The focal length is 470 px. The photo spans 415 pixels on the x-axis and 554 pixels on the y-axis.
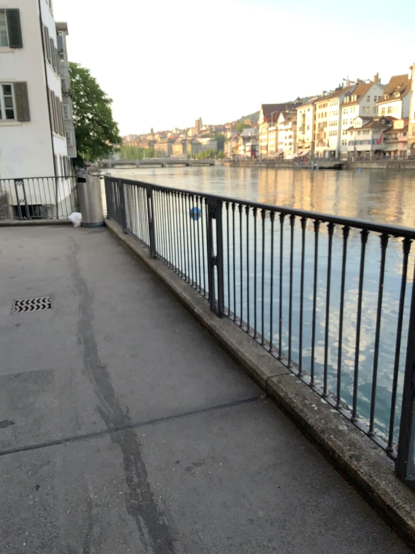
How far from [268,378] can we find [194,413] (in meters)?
0.49

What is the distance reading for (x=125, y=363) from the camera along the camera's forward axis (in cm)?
334

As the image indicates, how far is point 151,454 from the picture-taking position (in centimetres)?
231

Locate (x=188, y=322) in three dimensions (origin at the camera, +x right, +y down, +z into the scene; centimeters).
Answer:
(-18, 42, 417)

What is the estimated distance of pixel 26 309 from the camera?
4723 mm

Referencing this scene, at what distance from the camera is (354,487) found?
204 centimetres

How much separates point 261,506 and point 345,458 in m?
0.43

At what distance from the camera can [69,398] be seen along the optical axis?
2869 mm

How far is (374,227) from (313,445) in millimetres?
1148

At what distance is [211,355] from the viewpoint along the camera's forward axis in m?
3.46

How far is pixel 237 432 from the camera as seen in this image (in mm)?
2459

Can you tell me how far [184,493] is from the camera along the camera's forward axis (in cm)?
204

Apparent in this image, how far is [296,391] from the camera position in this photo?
2592 millimetres

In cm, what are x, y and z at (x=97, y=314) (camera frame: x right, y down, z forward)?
(-107, 37, 449)

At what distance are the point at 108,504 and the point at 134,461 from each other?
30 centimetres

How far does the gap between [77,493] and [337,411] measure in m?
1.29

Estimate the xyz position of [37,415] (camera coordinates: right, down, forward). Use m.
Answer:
(-0.99, 0.81, 2.69)
